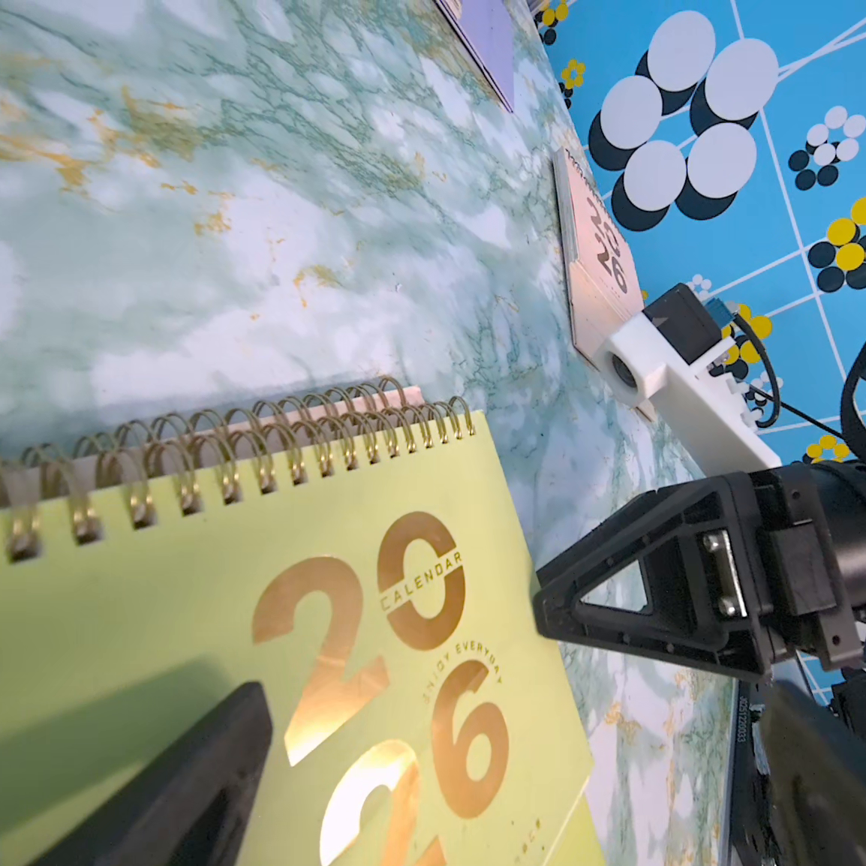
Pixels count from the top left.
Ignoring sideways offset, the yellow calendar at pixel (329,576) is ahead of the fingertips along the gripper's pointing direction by 1.3 in.
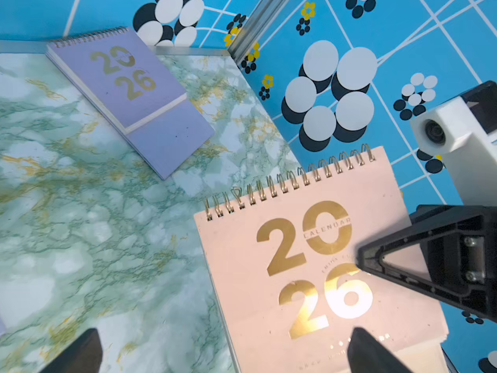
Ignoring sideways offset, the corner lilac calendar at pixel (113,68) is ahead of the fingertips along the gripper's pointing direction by 13.5 in.
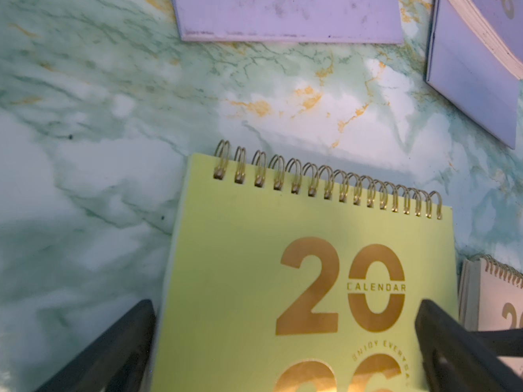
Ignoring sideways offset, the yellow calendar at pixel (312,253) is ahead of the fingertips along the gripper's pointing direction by 1.2 in.
